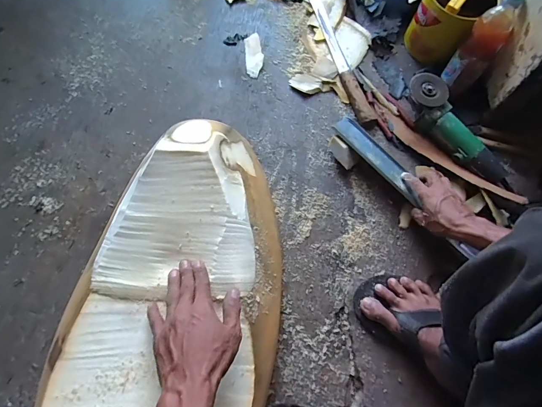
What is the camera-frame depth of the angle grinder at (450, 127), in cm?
71.6
